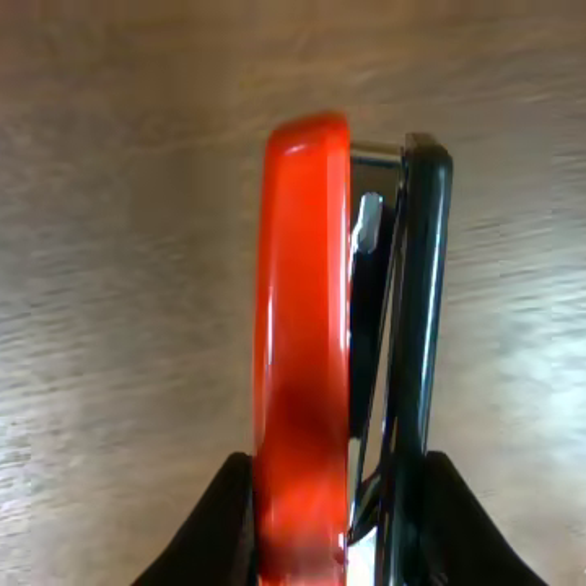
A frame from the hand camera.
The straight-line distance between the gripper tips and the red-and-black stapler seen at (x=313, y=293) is 4 cm.
